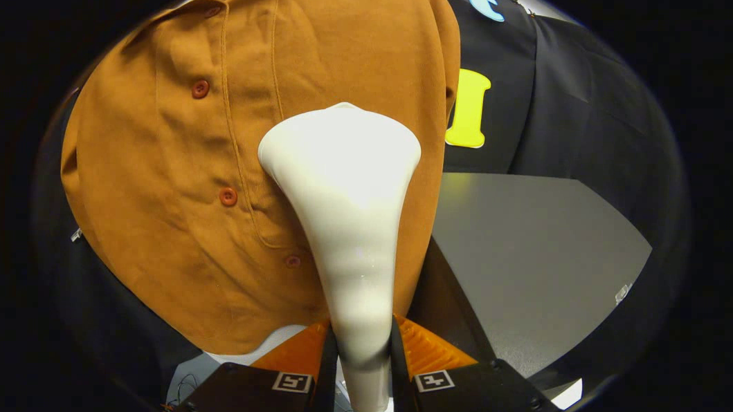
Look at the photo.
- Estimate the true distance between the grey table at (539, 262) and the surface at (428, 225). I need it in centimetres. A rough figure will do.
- Somewhere around 13 centimetres.
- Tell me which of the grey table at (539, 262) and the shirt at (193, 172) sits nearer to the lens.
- The shirt is nearer.
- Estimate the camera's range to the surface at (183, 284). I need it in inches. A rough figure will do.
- About 7 inches.
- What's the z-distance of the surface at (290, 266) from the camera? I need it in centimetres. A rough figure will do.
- Close to 19 centimetres.
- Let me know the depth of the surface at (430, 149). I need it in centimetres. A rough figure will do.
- 16 centimetres.
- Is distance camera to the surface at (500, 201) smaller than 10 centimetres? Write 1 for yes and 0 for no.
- 0
